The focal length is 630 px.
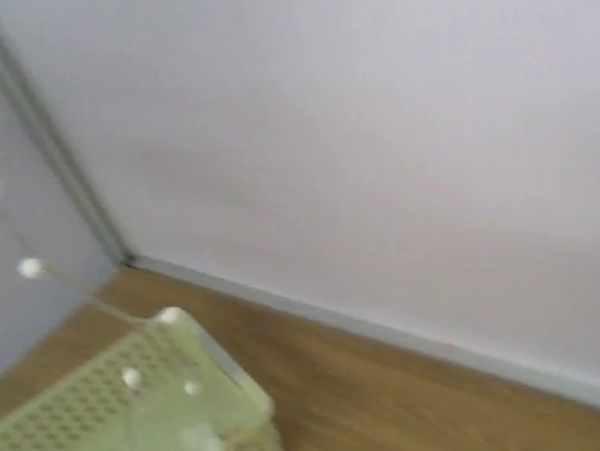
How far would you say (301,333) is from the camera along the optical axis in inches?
27.61

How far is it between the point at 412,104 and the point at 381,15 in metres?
0.07

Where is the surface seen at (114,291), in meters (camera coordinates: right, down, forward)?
(-0.257, 0.094, 0.888)

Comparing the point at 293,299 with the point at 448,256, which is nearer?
the point at 448,256

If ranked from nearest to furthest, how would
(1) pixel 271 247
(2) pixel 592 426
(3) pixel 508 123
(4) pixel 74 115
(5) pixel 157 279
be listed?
(3) pixel 508 123
(2) pixel 592 426
(1) pixel 271 247
(4) pixel 74 115
(5) pixel 157 279

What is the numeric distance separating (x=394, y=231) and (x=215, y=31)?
9.23 inches

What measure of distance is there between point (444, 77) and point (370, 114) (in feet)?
0.27

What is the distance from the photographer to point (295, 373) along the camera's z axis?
2.142ft

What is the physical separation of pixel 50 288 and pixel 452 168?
0.64 meters

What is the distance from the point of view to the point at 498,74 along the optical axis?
16.25 inches

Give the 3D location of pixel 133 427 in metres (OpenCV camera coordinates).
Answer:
(-0.174, 0.213, 0.653)

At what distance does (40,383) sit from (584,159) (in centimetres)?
66.4

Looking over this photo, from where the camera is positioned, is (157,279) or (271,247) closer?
(271,247)

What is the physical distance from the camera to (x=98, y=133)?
2.651 feet

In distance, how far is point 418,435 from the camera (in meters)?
0.54

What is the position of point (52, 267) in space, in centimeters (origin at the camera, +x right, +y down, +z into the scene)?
(-34.2, 6.0, 89.0)

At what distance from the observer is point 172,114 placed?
26.86 inches

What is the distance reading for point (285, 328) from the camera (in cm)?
71.4

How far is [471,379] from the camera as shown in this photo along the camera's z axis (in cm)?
57.5

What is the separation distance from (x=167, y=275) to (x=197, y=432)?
0.32 m

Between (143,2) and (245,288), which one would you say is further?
(245,288)

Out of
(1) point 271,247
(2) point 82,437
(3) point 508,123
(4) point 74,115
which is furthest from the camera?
(4) point 74,115

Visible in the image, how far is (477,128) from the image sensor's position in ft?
1.48
